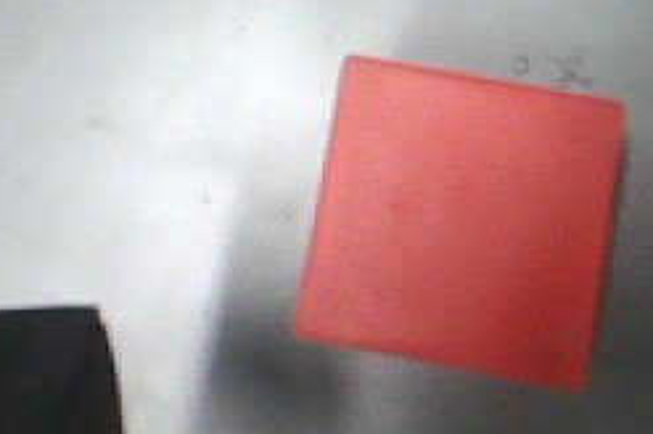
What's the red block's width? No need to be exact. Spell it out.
Three centimetres.
